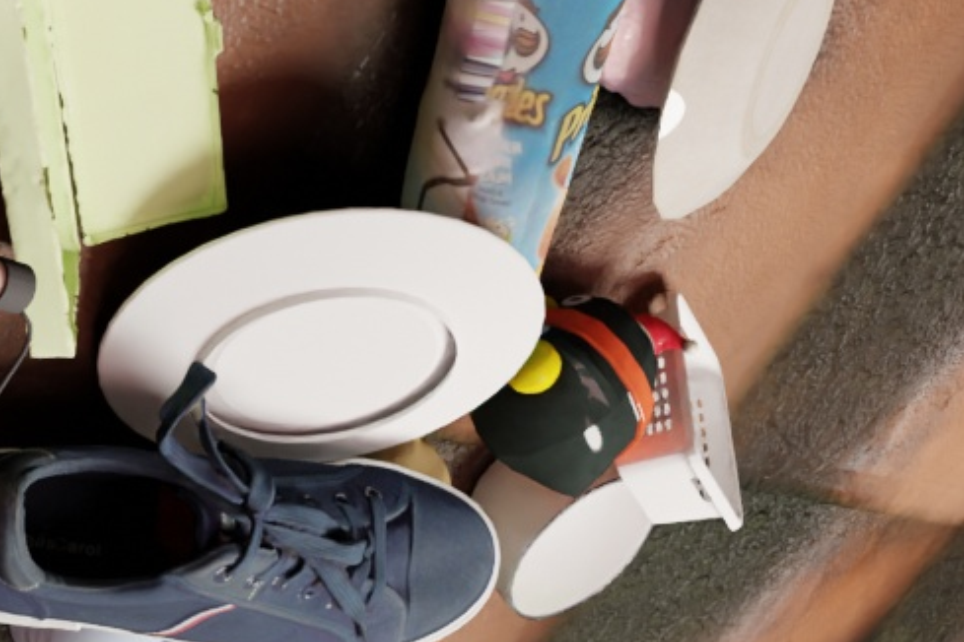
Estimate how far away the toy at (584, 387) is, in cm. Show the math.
Edge pixels: (645, 311), (530, 480)
Actual span ≈ 11.1 cm
Apparent span = √((645 - 530)² + (480 - 311)²) = 204 px
Focal length ≈ 1810 px
Depth = focal length × actual span / apparent span = 1810 × 11.1 / 204 = 98.5 cm
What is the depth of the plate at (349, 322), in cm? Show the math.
Edge pixels: (101, 336), (540, 336)
Actual span ≈ 20.3 cm
Apparent span = 540 - 101 = 439 px
Depth = focal length × actual span / apparent span = 1810 × 20.3 / 439 = 83.7 cm
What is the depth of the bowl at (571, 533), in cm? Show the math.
Edge pixels: (493, 528), (653, 528)
Actual span ≈ 9.7 cm
Apparent span = 653 - 493 = 160 px
Depth = focal length × actual span / apparent span = 1810 × 9.7 / 160 = 109.7 cm
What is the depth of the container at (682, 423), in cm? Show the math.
Edge pixels: (664, 286), (696, 521)
Actual span ≈ 13.7 cm
Apparent span = √((696 - 664)² + (521 - 286)²) = 237 px
Depth = focal length × actual span / apparent span = 1810 × 13.7 / 237 = 104.6 cm
